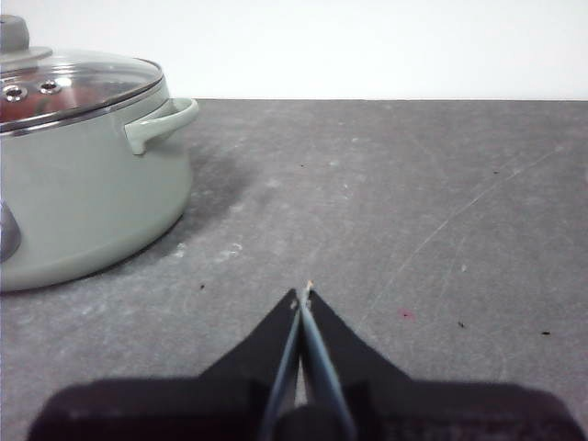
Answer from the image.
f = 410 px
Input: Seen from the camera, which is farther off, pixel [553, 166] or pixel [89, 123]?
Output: Pixel [553, 166]
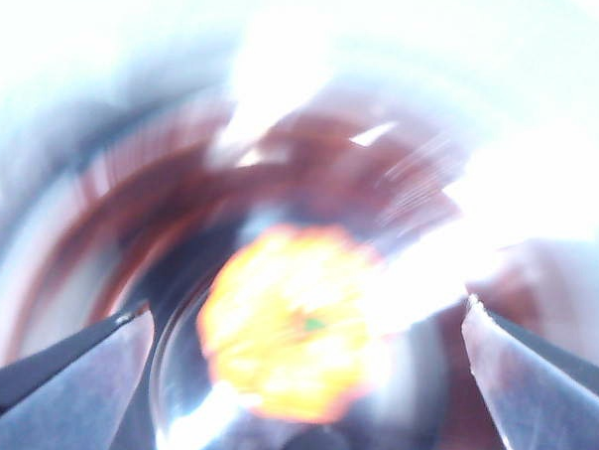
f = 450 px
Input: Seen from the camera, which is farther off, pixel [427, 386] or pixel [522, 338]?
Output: Pixel [427, 386]
